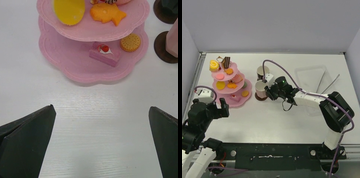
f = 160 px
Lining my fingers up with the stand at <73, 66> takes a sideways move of seven centimetres left.
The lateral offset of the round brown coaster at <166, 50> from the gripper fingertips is fifteen centimetres right.
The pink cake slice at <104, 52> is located twenty-two centimetres from the end effector's fingertips.
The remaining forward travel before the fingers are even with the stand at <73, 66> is nineteen centimetres.
